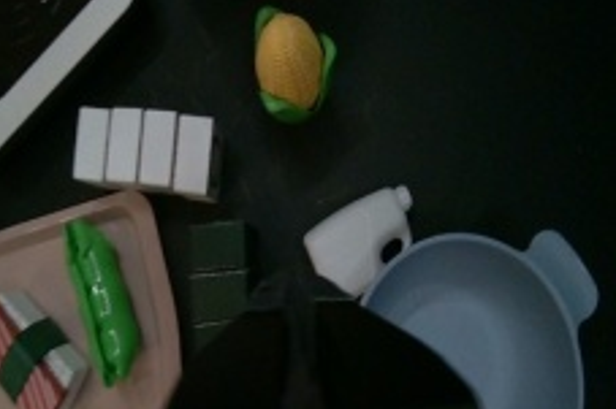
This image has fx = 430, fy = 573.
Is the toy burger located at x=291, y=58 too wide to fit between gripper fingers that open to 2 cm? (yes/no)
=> yes
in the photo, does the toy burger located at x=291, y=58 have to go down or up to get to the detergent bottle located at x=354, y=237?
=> down
